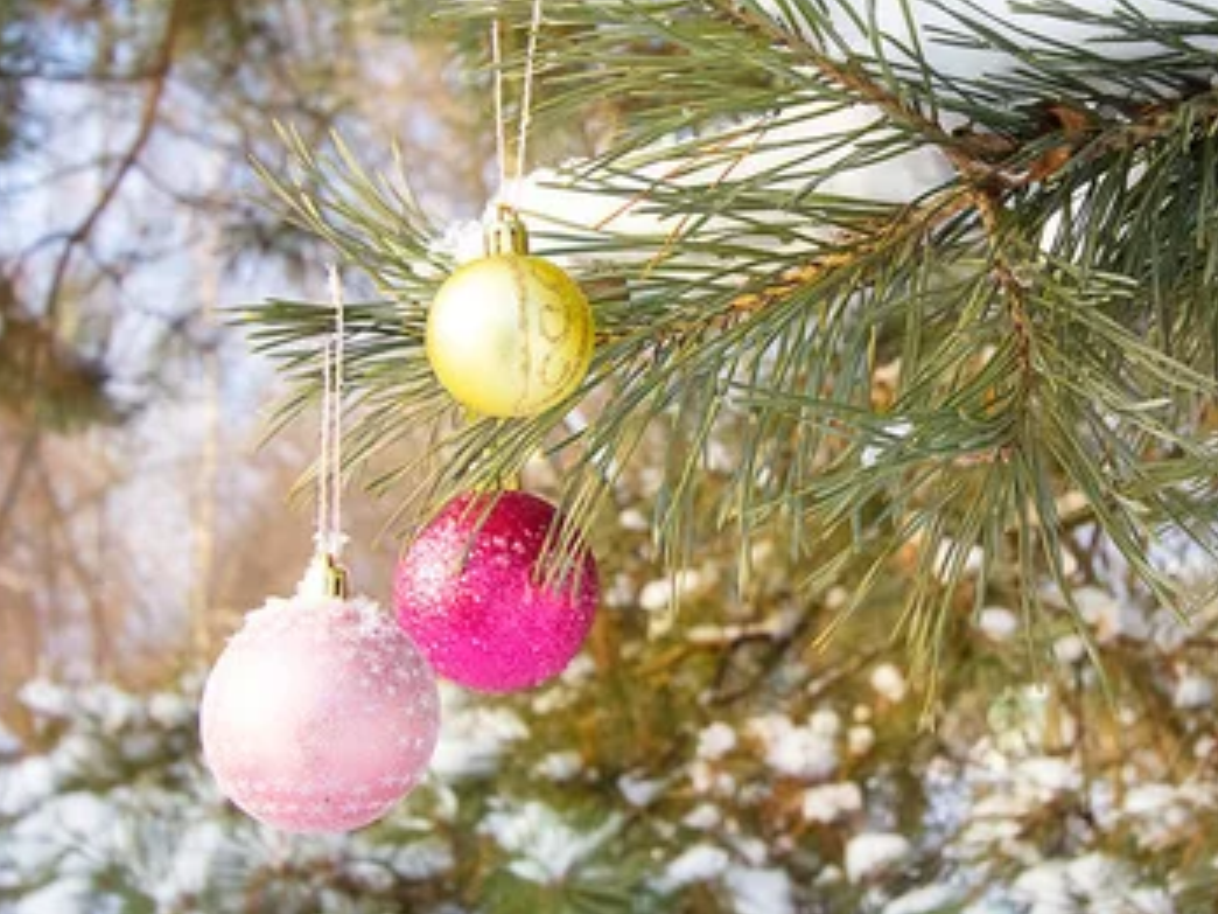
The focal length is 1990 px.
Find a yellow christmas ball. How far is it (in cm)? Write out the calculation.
Location: (509, 334)
Endpoints: (425, 337), (589, 330)
Apparent span = √((589 - 425)² + (337 - 330)²) = 164 px
True span ≈ 3.9 cm
Depth = focal length · true span / apparent span = 1990 · 3.9 / 164 = 47.3 cm
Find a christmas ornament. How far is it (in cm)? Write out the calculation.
Location: (320, 681)
Endpoints: (313, 828), (334, 267)
Apparent span = √((334 - 313)² + (828 - 267)²) = 561 px
True span ≈ 14.7 cm
Depth = focal length · true span / apparent span = 1990 · 14.7 / 561 = 52.1 cm
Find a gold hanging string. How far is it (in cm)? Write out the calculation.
Location: (330, 453)
Endpoints: (327, 593), (334, 264)
Apparent span = √((334 - 327)² + (593 - 264)²) = 329 px
True span ≈ 9.3 cm
Depth = focal length · true span / apparent span = 1990 · 9.3 / 329 = 56.3 cm
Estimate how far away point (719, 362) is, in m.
0.515
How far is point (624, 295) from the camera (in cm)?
52.7
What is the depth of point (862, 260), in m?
0.523
